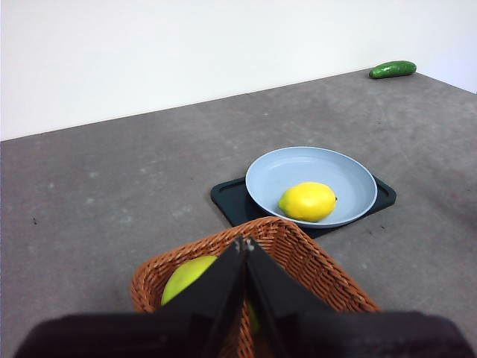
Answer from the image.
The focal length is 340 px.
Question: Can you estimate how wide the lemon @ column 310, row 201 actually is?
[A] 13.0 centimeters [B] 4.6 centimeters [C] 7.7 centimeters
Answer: C

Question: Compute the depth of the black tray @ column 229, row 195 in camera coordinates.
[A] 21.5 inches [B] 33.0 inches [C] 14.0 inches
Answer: A

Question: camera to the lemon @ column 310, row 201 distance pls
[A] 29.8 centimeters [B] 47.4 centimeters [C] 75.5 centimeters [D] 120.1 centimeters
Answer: B

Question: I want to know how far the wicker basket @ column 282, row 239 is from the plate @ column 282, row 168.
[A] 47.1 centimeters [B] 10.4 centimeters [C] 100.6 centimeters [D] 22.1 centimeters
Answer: D

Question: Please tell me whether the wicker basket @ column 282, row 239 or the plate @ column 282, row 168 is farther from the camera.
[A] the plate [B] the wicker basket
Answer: A

